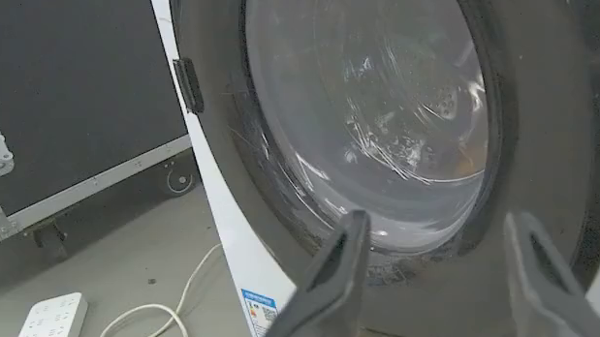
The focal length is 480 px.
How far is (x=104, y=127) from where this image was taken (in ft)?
4.158

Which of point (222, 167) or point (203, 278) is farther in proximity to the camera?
point (203, 278)

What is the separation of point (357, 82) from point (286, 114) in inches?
3.76

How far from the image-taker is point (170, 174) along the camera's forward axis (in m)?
1.482

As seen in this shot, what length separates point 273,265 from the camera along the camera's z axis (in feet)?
2.249

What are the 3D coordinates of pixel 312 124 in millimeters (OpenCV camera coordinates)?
(15, -49, 545)

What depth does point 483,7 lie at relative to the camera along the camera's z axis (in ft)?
0.899

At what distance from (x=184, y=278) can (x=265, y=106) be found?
26.13 inches

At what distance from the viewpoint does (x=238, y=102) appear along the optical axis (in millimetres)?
559

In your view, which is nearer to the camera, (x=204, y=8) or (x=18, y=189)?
(x=204, y=8)

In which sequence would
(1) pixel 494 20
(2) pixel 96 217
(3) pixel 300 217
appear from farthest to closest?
(2) pixel 96 217
(3) pixel 300 217
(1) pixel 494 20

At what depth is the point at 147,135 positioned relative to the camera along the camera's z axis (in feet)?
4.470

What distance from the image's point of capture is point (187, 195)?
59.72 inches

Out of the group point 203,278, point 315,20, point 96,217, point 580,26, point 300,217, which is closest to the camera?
point 580,26

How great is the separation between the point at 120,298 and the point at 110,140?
39.7cm

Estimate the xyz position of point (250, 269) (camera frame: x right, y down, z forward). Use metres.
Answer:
(-0.070, 0.149, 0.726)

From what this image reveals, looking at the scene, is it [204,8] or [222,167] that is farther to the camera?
[222,167]

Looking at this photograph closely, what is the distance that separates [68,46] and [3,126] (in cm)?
21.3

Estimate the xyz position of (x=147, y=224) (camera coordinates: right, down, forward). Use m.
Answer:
(-0.392, 0.151, 1.393)

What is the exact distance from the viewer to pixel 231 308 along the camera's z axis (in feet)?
3.167

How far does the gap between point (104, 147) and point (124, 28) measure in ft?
0.940

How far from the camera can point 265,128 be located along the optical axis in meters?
0.560

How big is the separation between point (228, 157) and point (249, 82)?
0.093 meters
